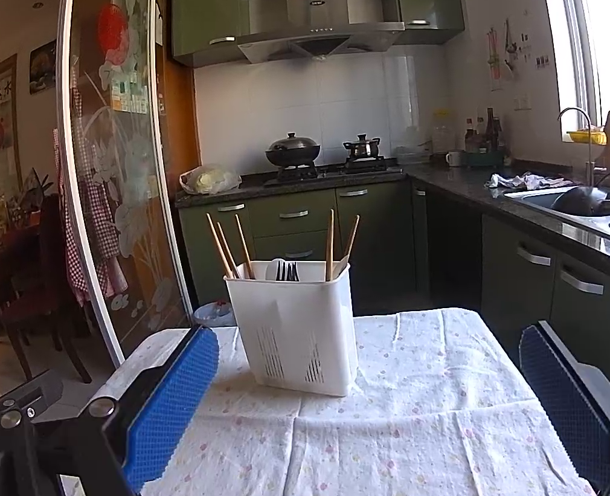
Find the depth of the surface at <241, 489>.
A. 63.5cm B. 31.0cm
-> B. 31.0cm
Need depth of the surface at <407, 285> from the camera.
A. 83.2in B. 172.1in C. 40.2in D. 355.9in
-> A. 83.2in
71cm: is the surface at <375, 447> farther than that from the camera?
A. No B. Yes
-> A. No
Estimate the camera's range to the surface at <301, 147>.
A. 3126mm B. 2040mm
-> B. 2040mm
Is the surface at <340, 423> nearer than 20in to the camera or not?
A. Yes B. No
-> A. Yes
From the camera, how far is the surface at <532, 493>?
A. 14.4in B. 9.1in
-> B. 9.1in
